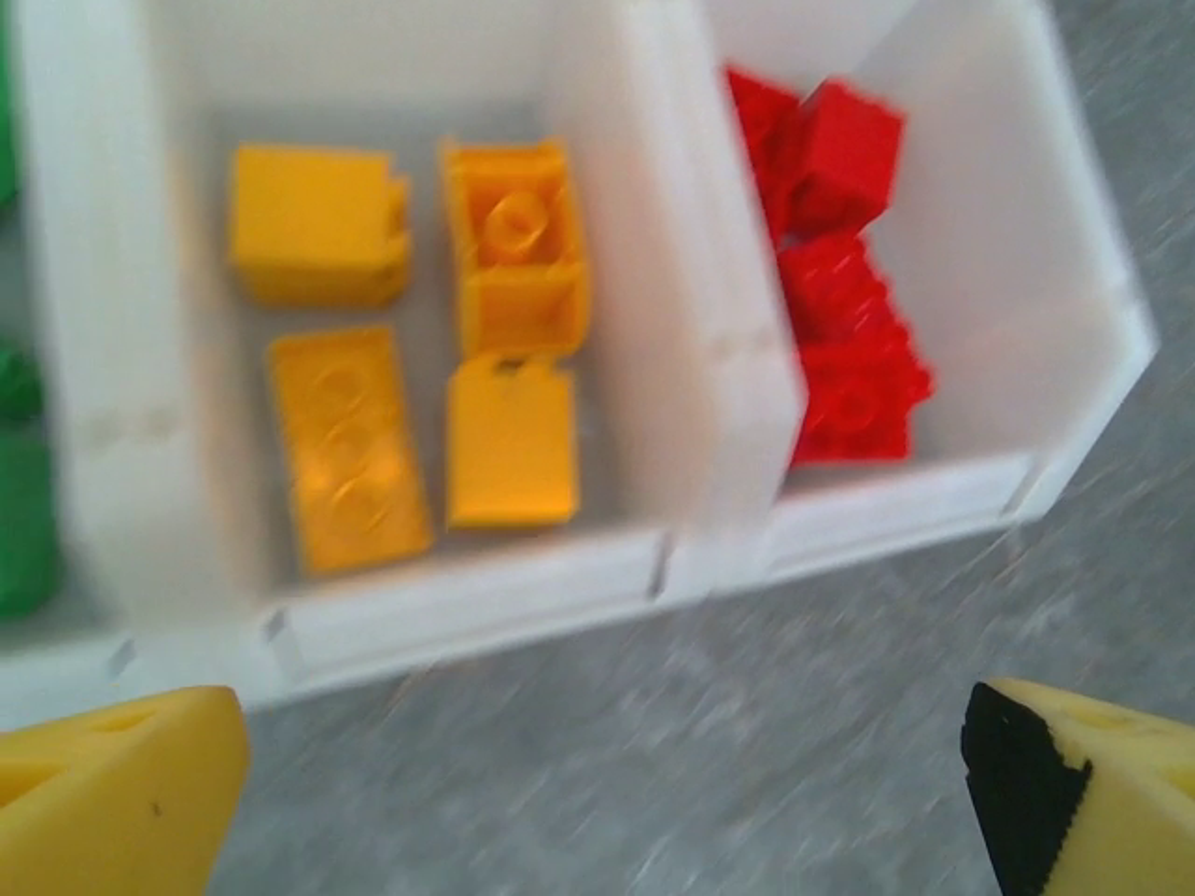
If I exchange the positions of the orange-yellow lego @ (x=359, y=504) and the red lego @ (x=844, y=168), which way does the red lego @ (x=844, y=168) travel in this photo, right or left?
=> Left.
If I tell a helper to swap the green lego @ (x=30, y=560) with the red lego @ (x=844, y=168), in which direction would they carry the red lego @ (x=844, y=168) across the image, right or left?
=> Left.
Rotate the picture so its left edge becomes the top. Is the orange-yellow lego @ (x=359, y=504) now below or above the green lego @ (x=30, y=560)?
=> Below.
